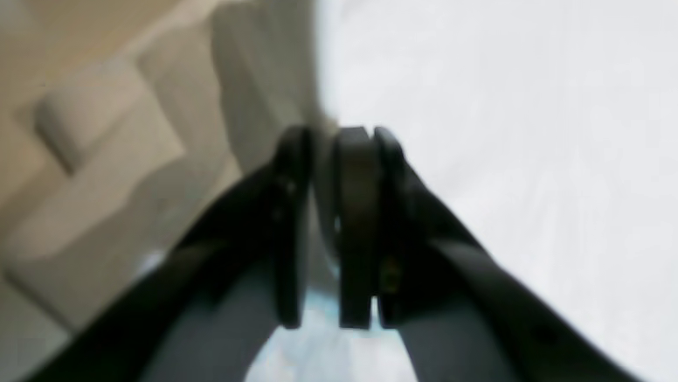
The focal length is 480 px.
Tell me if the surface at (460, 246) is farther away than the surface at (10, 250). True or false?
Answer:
false
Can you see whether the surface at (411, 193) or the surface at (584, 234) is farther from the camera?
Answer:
surface at (584, 234)
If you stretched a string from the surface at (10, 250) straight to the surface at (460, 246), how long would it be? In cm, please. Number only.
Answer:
10.8
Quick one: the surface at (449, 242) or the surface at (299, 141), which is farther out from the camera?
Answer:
surface at (299, 141)
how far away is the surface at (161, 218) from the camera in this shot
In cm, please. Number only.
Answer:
13.2
